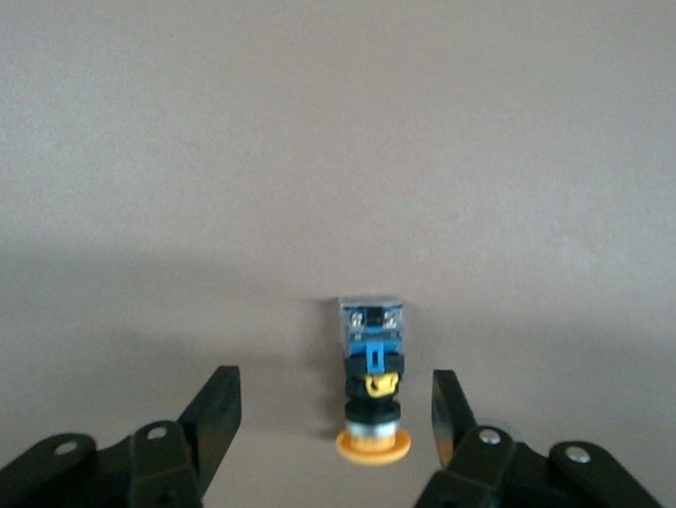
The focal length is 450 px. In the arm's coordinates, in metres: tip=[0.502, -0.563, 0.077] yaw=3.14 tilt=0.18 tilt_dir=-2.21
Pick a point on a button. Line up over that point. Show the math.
Button: at (373, 391)
Where the gripper would land: (330, 356)
Offset right in the image ≈ 0.019 m
Offset up in the image ≈ -0.010 m
Image right, in the arm's axes = (cos(yaw), sin(yaw)) = (cos(3.14), sin(3.14)) = (-1.000, 0.002)
Image up, in the arm's axes = (-sin(yaw), cos(yaw)) = (-0.002, -1.000)
Move = offset right * image right + offset up * image up = 0.019 * (-1.000, 0.002) + (-0.010) * (-0.002, -1.000) = (-0.019, 0.010) m
New position = tip + move = (0.502, -0.563) + (-0.019, 0.010) = (0.483, -0.553) m
Distance to move = sqrt((-0.019)^2 + 0.010^2) = 0.021 m
Lined up to begin with (within 0.02 m)? 0.021 >= 0.02, so no
